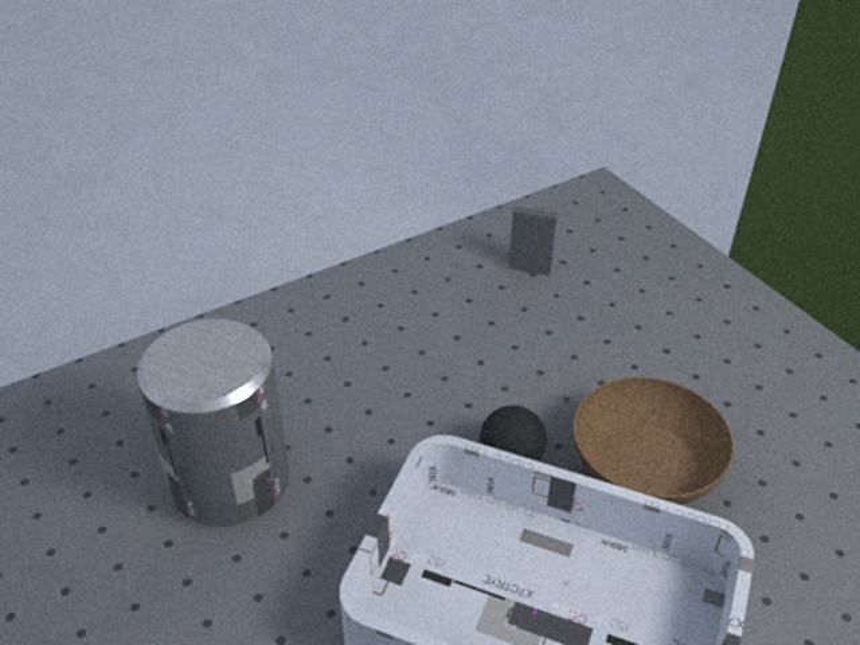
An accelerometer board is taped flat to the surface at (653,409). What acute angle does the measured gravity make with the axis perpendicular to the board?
51°

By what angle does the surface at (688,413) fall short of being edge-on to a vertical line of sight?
30°

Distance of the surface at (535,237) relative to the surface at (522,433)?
20.5 cm

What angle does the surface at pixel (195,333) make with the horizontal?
0°

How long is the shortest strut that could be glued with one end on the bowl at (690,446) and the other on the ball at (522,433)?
1.7 cm

